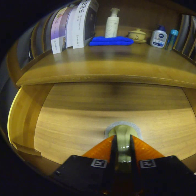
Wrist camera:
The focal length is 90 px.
Would you say the wooden cabinet @ (118, 67) sits under 6cm away from the camera?
No.
Need depth of the open drawer @ (118, 119) from the camera. Report lengths in cm.
The distance between the camera and the open drawer @ (118, 119) comes out to 18.7cm.
am i right that the folded blue cloth @ (111, 41) is further from camera than the olive-green lidded jar @ (123, 136)
Yes.
Pick the farther one: the point at (131, 58) or the point at (122, 100).
Comparing the point at (122, 100) and the point at (131, 58), the more distant object is the point at (122, 100).
